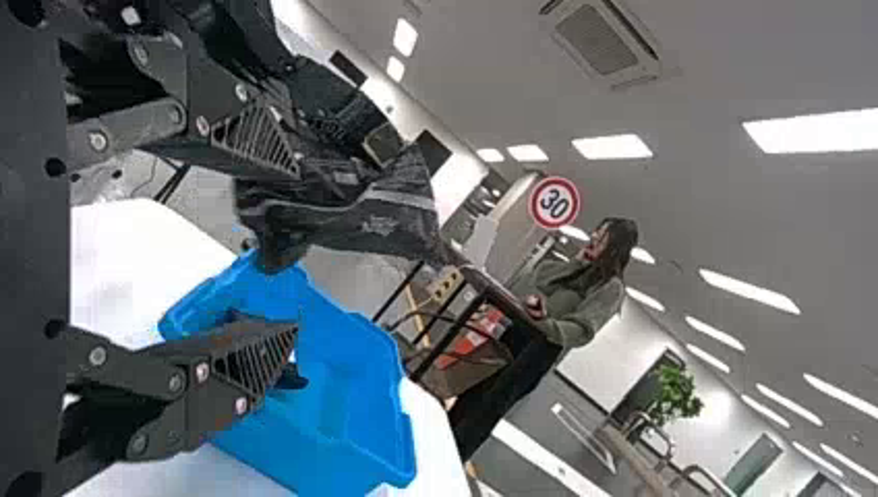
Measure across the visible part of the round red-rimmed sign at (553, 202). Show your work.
True span: about 45.7 cm
Endpoints: (531, 214), (577, 191)
Span in pixels = sqrt((577 - 531)^2 + (214 - 191)^2) = 51 px
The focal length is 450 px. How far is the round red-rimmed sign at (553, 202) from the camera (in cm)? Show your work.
Depth = focal length * true span / span in pixels = 450 * 45.7 / 51 = 403.2 cm
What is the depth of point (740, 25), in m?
2.234
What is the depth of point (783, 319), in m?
4.628
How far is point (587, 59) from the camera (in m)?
3.354
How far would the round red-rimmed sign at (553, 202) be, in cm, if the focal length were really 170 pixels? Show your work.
Depth = focal length * true span / span in pixels = 170 * 45.7 / 51 = 152.3 cm
